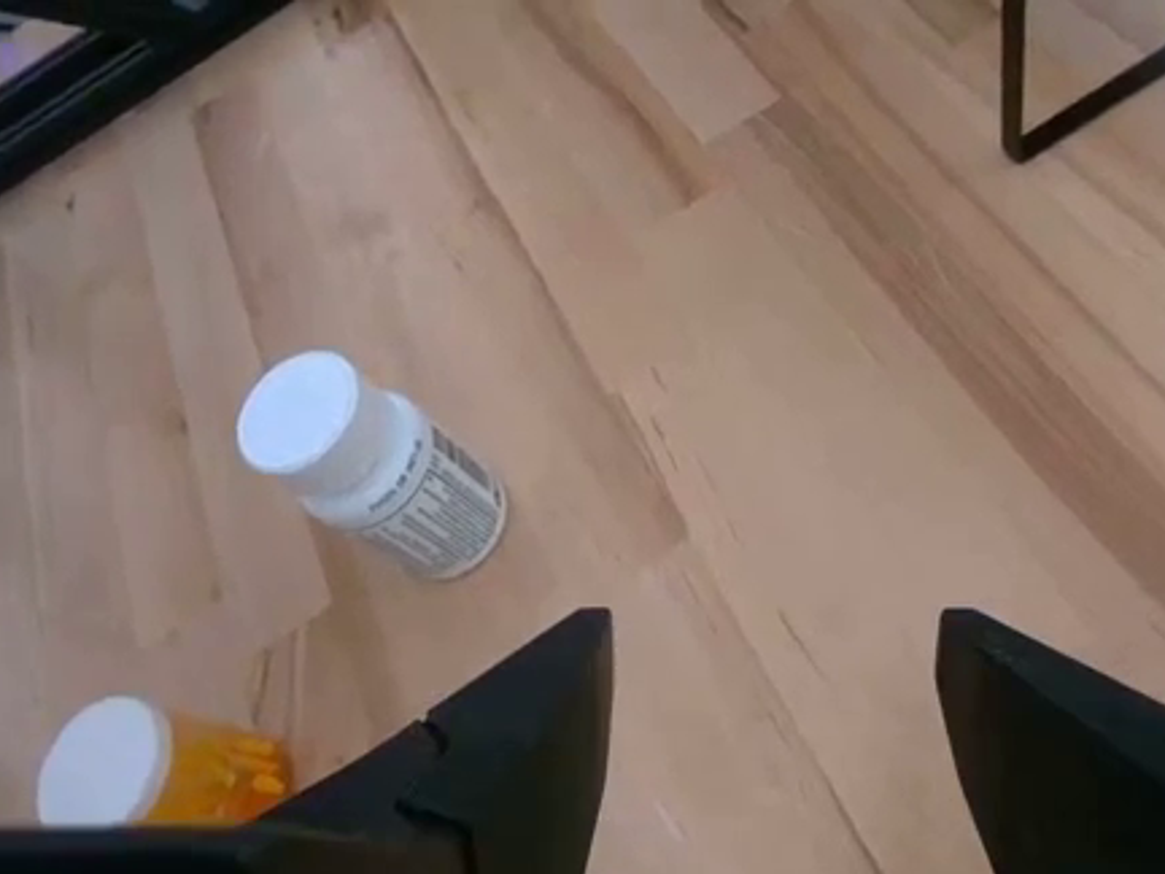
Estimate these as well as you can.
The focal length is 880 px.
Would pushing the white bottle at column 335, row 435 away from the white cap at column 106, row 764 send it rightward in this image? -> Yes.
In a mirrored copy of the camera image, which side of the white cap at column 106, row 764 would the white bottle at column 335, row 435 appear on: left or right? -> Left.
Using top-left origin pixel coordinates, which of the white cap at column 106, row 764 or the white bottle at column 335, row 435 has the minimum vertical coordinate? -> The white bottle.
